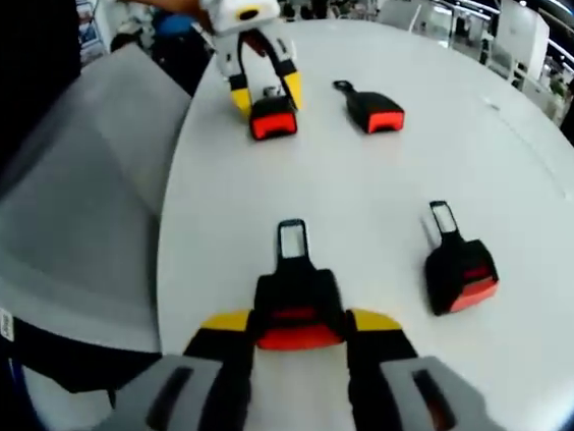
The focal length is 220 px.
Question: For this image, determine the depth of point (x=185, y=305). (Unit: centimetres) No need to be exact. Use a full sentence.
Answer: Point (x=185, y=305) appears at a camera distance of 14 centimetres.

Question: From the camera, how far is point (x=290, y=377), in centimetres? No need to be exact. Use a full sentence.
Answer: The camera is separated from point (x=290, y=377) by 11 centimetres.

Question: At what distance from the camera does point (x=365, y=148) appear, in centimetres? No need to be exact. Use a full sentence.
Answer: Point (x=365, y=148) lies at roughly 20 centimetres from the camera.

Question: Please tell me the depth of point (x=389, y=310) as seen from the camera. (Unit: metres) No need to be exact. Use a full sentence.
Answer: The estimated depth of point (x=389, y=310) from the camera is 0.12 metres.

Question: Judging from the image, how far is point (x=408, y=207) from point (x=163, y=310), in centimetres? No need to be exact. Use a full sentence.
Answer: The distance of point (x=408, y=207) from point (x=163, y=310) is about 22 centimetres.

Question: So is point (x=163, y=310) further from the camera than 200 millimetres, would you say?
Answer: no

